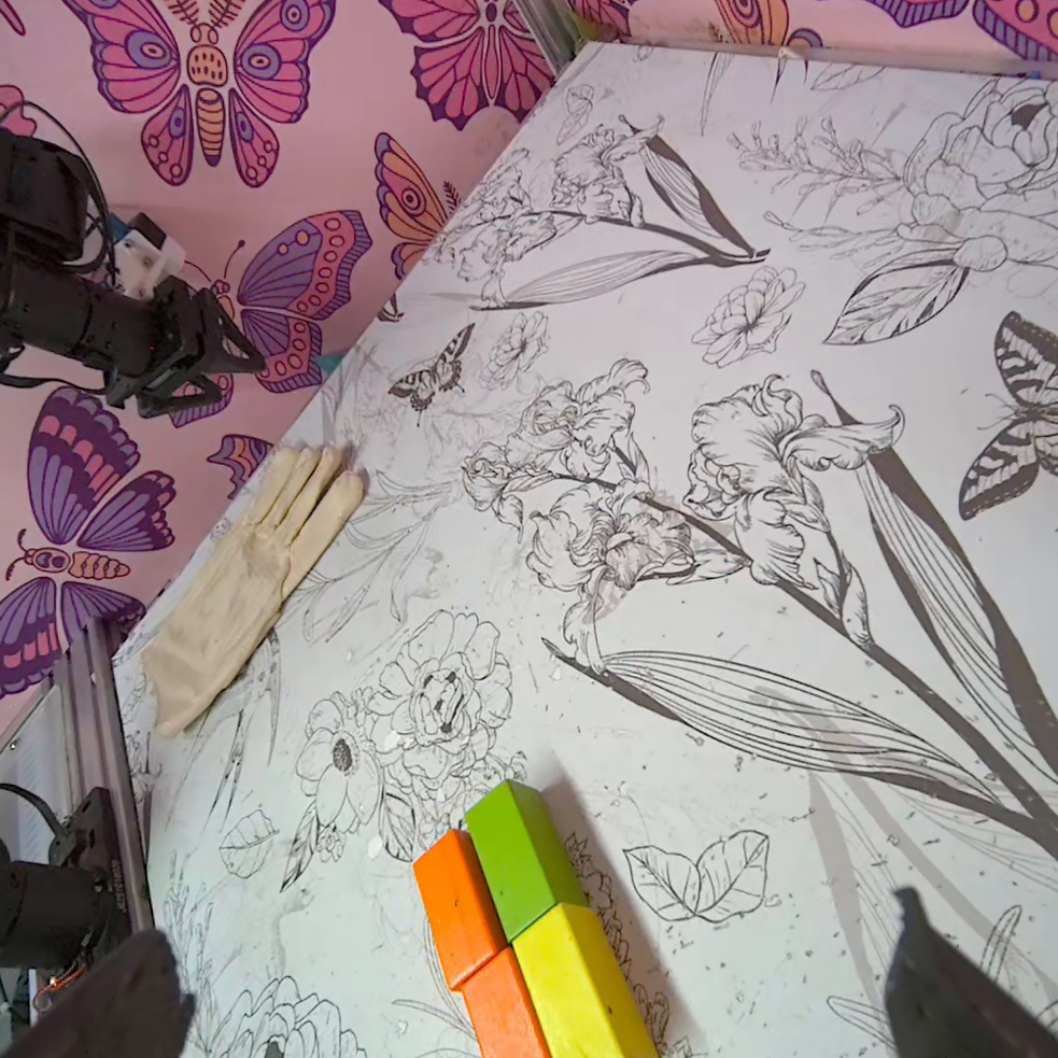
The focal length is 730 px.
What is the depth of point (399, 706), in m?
0.455
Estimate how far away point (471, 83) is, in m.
0.702
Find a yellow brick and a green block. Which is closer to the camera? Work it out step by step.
Yellow brick: at (592, 1021), depth ≈ 28.2 cm
Green block: at (527, 870), depth ≈ 32.4 cm
Comparison: 28.2 < 32.4
Closer to the camera: yellow brick
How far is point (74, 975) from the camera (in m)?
0.506
